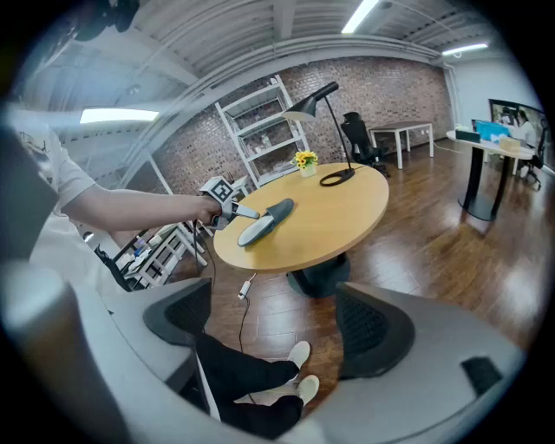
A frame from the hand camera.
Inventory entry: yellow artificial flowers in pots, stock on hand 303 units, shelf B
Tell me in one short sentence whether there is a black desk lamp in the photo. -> Yes, there is a black desk lamp in the photo.
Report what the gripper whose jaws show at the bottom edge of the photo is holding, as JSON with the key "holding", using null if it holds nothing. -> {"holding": null}
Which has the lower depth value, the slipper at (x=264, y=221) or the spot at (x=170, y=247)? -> the slipper at (x=264, y=221)
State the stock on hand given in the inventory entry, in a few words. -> 303 units
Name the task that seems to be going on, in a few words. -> Handling a slipper with a hand-held gripper
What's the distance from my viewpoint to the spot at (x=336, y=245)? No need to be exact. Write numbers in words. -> three hundred sixty-two millimetres
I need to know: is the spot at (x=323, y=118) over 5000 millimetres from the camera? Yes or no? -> no
